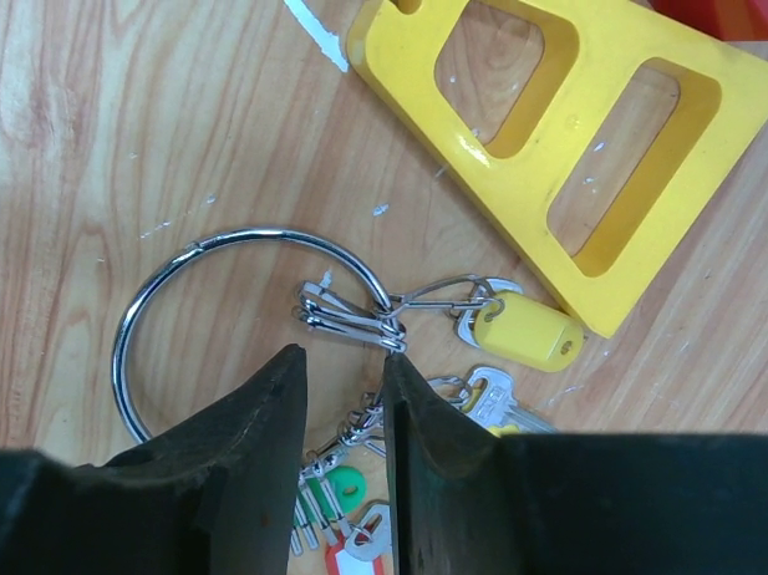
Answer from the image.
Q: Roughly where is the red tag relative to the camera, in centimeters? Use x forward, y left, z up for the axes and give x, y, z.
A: (21.6, -0.1, -11.2)
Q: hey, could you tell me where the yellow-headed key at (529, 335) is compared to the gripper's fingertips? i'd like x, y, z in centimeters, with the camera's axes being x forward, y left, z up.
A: (3.6, -6.3, 0.4)
